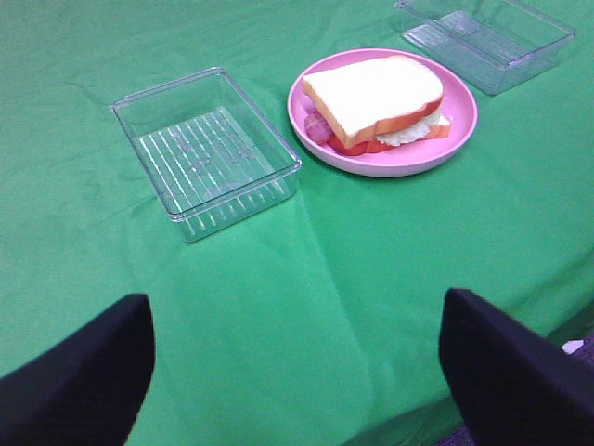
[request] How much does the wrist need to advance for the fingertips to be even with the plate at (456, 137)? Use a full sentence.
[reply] The gripper's remaining advance to be level with the plate at (456, 137) is 15.5 in.
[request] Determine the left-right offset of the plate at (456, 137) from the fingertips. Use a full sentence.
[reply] The left/right gap between the gripper fingers and the plate at (456, 137) measures 7.2 in to the right.
